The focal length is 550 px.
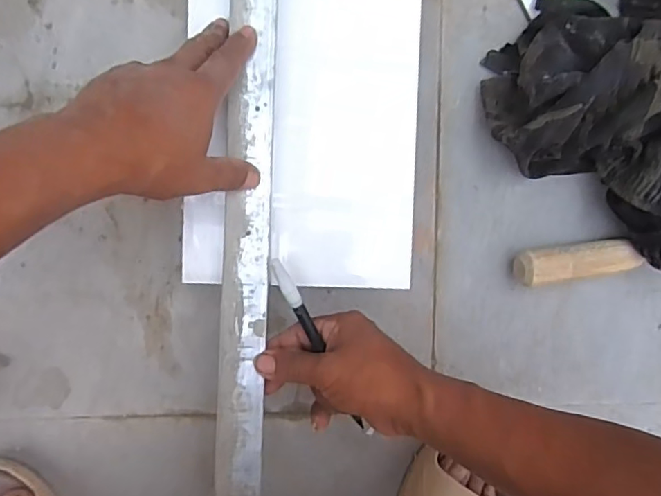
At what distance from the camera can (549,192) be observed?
0.515m

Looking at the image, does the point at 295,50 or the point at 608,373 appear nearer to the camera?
the point at 295,50

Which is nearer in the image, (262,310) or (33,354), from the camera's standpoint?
(262,310)

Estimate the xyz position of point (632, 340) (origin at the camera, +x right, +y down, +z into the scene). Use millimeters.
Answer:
(297, 91, 530)

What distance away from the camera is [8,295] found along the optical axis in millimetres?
477

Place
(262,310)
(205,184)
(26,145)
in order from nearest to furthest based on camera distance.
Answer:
(26,145), (205,184), (262,310)

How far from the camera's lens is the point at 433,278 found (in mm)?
510

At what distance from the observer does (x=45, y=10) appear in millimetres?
473

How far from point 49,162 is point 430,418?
264 millimetres

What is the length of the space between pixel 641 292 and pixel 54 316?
54.3 cm

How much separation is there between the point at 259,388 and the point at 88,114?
227 millimetres

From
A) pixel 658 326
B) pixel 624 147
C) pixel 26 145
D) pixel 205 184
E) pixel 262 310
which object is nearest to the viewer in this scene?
pixel 26 145

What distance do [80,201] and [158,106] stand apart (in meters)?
0.078

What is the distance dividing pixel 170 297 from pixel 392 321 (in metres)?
0.199

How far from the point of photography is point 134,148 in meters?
0.310

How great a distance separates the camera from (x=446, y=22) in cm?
50.5

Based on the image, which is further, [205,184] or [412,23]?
[412,23]

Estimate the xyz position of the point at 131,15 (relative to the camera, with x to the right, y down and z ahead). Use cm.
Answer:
(-16.7, -19.6, 47.8)

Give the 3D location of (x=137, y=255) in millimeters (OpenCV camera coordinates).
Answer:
(-166, 7, 482)

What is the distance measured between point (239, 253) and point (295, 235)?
1.99 inches

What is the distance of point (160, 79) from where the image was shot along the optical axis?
346mm

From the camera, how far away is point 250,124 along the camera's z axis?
0.416 m

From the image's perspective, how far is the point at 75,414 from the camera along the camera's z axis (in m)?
0.479
